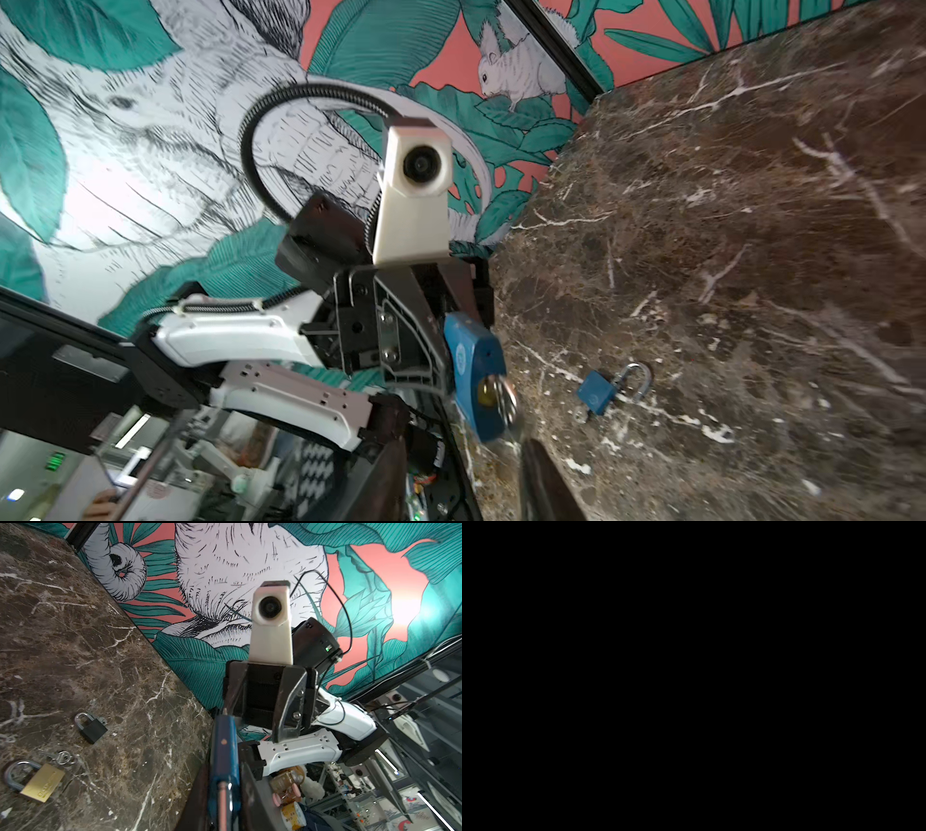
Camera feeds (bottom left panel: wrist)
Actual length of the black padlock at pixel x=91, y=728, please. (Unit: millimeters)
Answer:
54 mm.
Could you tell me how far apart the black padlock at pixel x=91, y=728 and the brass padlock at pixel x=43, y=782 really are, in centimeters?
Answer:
8.6 cm.
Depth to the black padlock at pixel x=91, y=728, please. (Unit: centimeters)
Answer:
29.5 cm.
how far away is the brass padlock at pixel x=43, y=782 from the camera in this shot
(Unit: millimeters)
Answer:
217 mm.
